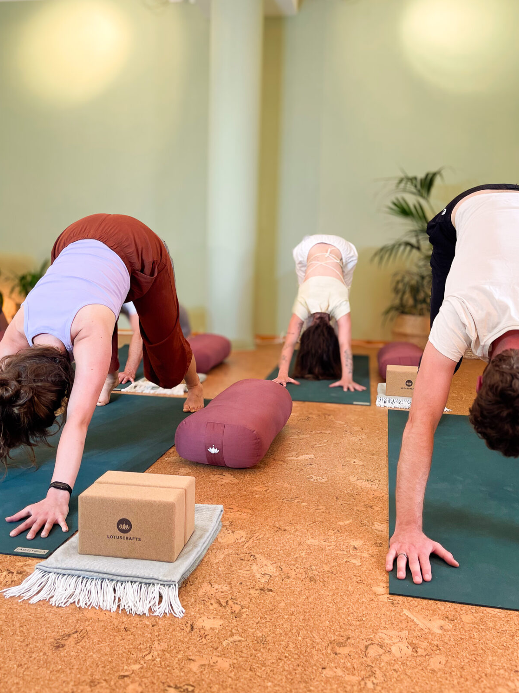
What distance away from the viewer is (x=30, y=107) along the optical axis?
6096mm

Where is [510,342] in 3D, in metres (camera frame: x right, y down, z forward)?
(0.61, -0.01, 1.49)

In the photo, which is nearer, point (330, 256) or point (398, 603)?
point (398, 603)

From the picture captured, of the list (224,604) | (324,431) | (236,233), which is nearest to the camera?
(224,604)

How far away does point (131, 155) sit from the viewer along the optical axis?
19.5 ft

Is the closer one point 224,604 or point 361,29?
point 224,604

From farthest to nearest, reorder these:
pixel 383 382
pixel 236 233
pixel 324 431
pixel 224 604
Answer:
pixel 236 233
pixel 383 382
pixel 324 431
pixel 224 604

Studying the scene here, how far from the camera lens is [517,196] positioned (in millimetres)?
1792

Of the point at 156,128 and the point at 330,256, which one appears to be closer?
the point at 330,256

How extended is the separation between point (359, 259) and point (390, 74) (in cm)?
171

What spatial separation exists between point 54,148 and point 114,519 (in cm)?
538

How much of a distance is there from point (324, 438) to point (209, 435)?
68 cm

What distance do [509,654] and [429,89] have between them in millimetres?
5191

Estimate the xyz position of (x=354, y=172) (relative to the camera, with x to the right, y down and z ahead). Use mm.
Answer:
(890, -1627, 5680)

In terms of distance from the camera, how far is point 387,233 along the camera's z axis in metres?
5.70

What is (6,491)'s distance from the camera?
2108 millimetres

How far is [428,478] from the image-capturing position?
2276 millimetres

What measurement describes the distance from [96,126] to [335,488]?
4969 millimetres

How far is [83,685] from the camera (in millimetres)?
1221

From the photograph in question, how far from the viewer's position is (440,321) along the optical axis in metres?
1.57

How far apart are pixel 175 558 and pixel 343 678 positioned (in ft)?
1.73

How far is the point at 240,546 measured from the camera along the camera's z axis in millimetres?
1790

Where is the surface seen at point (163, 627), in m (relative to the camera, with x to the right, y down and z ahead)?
(-0.22, 0.63, 1.42)
